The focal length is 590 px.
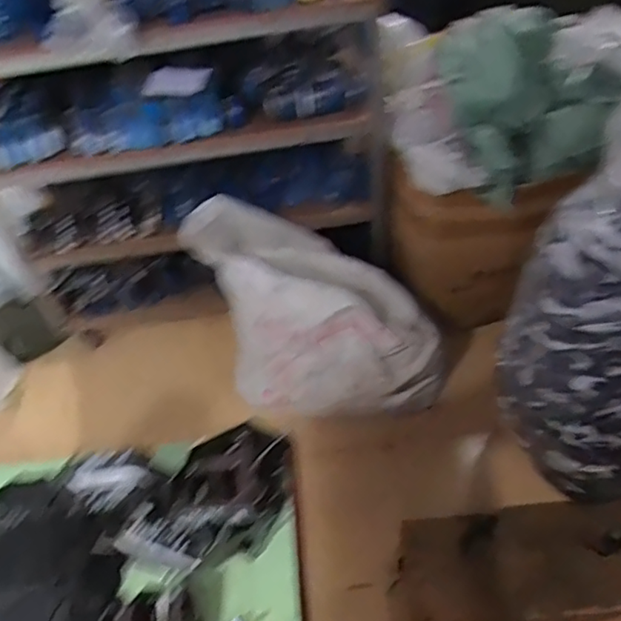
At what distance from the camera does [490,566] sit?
132.5 centimetres

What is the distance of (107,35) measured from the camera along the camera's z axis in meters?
1.21

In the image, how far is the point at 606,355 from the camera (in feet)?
3.56

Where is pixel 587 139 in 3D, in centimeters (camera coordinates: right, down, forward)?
(65.6, -40.5, 139.0)

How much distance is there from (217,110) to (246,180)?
0.869 ft

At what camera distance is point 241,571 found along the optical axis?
74.1 centimetres

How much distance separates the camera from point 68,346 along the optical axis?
1936mm

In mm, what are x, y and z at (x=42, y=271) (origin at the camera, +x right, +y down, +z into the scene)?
(-818, -119, 1792)

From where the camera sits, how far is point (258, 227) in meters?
1.57

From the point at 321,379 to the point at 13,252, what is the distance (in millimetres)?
1012

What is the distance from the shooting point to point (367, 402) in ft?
5.51

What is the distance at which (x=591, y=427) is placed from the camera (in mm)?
1223

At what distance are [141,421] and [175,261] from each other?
1.832ft

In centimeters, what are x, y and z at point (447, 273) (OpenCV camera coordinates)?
(39.7, -10.6, 169.5)

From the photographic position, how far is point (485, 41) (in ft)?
4.45

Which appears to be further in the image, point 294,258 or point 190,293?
point 190,293

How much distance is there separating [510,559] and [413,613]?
25.9 centimetres

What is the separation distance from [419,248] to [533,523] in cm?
76.7

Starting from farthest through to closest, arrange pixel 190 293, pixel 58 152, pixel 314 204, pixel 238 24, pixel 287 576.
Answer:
pixel 190 293 > pixel 314 204 > pixel 58 152 > pixel 238 24 > pixel 287 576

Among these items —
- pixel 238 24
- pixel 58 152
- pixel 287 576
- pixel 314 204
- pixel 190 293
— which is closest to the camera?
pixel 287 576

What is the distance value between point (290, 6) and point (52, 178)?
2.551ft

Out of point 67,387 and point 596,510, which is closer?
point 596,510

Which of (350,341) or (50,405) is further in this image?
(50,405)
